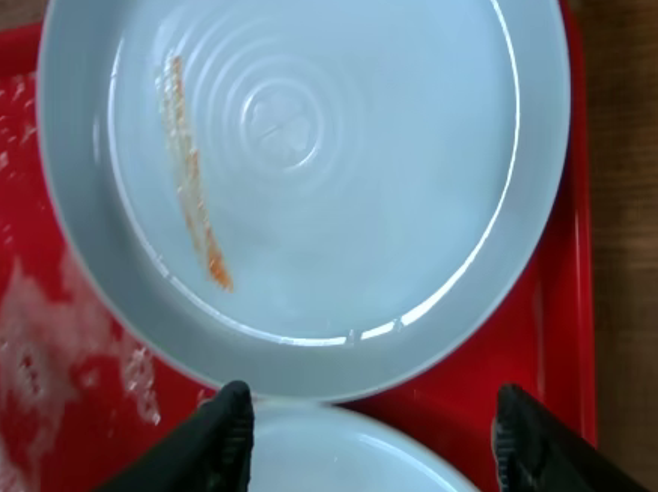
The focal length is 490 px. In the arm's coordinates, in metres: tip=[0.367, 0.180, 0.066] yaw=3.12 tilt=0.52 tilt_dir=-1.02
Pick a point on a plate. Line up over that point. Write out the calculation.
Plate: at (303, 113)
Where the gripper would land: (428, 340)
Offset right in the picture ≈ -0.049 m
Offset up in the picture ≈ 0.074 m
Picture right, in the arm's axes = (cos(yaw), sin(yaw)) = (cos(3.12), sin(3.12)) = (-1.000, 0.022)
Picture up, in the arm's axes = (-sin(yaw), cos(yaw)) = (-0.022, -1.000)
Move = offset right × picture right + offset up × picture up = -0.049 × (-1.000, 0.022) + 0.074 × (-0.022, -1.000) = (0.047, -0.075) m
Goal = tip + move = (0.367, 0.180) + (0.047, -0.075) = (0.414, 0.105) m
Distance to move = √(0.047² + (-0.075)²) = 0.089 m
Lined up before moving (within 0.02 m)? 0.089 ≥ 0.02, so no
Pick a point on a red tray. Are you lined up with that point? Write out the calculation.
Red tray: at (38, 400)
Where the gripper would land: (428, 340)
Offset right in the picture ≈ -0.190 m
Offset up in the picture ≈ -0.048 m
Picture right, in the arm's axes = (cos(yaw), sin(yaw)) = (cos(3.12), sin(3.12)) = (-1.000, 0.022)
Picture up, in the arm's axes = (-sin(yaw), cos(yaw)) = (-0.022, -1.000)
Move = offset right × picture right + offset up × picture up = -0.190 × (-1.000, 0.022) + (-0.048) × (-0.022, -1.000) = (0.191, 0.044) m
Goal = tip + move = (0.367, 0.180) + (0.191, 0.044) = (0.558, 0.224) m
Distance to move = √(0.191² + 0.044²) = 0.196 m
Lined up (within 0.02 m)? 0.196 ≥ 0.02, so no
